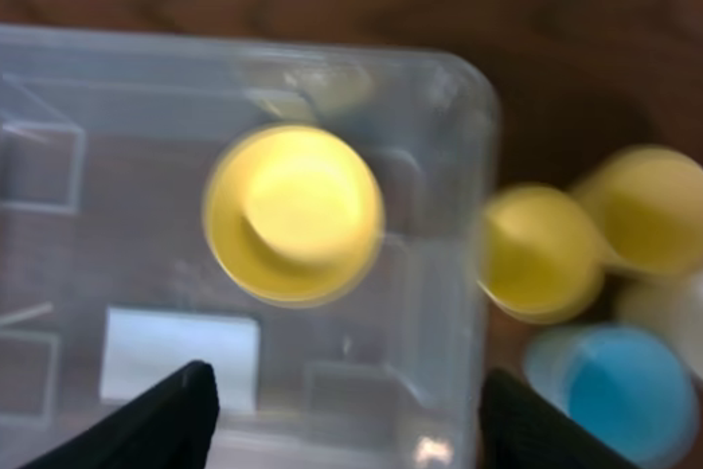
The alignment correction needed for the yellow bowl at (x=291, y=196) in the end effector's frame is 4.1 cm to the left and 3.7 cm down.
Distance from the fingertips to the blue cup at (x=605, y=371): 24.6 cm.
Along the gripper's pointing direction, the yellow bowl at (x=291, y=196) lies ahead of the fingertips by 24.4 cm.
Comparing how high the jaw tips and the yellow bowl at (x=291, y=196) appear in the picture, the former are lower.
